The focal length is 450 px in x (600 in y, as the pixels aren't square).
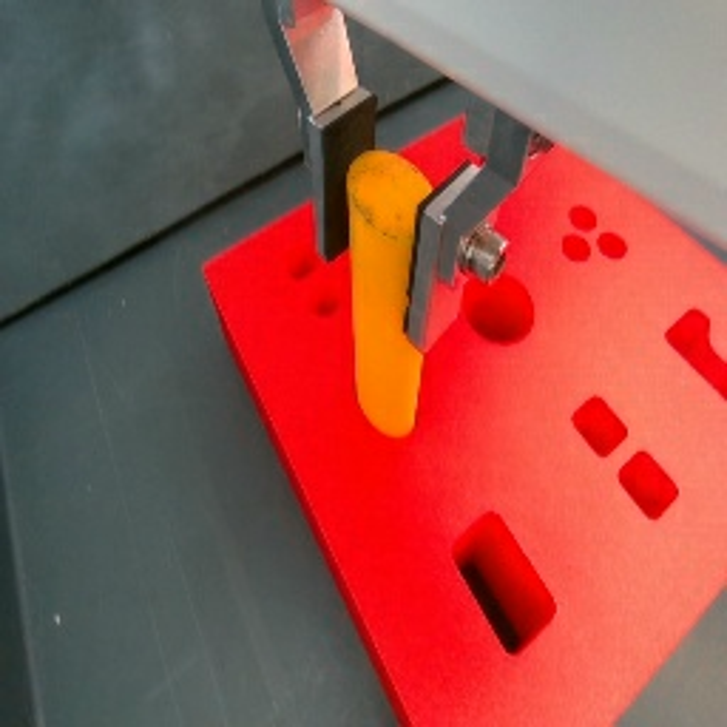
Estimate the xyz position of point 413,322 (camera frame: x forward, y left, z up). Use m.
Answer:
(0.131, -0.017, 0.010)

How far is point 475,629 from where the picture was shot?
0.160m

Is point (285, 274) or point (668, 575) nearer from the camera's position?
point (668, 575)

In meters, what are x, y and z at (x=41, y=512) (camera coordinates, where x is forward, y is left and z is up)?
(0.239, 0.171, -0.060)

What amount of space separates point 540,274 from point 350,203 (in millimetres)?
141

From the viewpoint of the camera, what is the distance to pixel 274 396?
20.8 cm

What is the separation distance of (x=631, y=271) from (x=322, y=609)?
0.204 m

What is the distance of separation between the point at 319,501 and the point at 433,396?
6.3cm

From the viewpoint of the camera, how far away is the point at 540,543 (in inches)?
6.76

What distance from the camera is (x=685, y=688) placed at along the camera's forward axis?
0.624 feet

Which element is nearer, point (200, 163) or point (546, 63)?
point (546, 63)

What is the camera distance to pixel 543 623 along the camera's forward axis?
17.1cm

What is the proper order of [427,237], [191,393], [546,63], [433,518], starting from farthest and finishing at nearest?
[191,393] → [433,518] → [427,237] → [546,63]

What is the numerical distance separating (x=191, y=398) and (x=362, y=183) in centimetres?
17.8

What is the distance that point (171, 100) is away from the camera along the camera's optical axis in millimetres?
318

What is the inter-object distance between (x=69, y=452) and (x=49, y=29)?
206 mm

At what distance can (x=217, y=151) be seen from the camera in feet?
1.098

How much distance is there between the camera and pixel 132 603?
21.6 centimetres

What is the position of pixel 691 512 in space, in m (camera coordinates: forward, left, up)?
(0.175, -0.133, -0.043)

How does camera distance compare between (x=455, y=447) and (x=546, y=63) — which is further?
(x=455, y=447)

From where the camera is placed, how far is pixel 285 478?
242mm

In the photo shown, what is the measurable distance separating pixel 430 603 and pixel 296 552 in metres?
0.083

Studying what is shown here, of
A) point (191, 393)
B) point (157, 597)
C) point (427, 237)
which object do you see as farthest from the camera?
point (191, 393)
